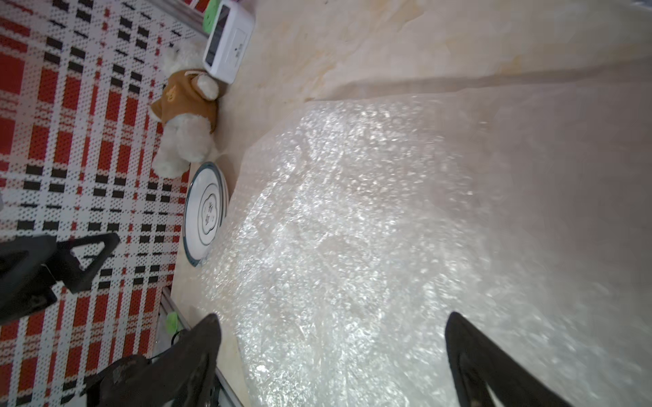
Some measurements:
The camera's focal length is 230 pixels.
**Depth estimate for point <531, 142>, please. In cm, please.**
15.6

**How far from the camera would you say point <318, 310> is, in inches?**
10.0

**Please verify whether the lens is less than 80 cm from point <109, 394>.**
Yes.

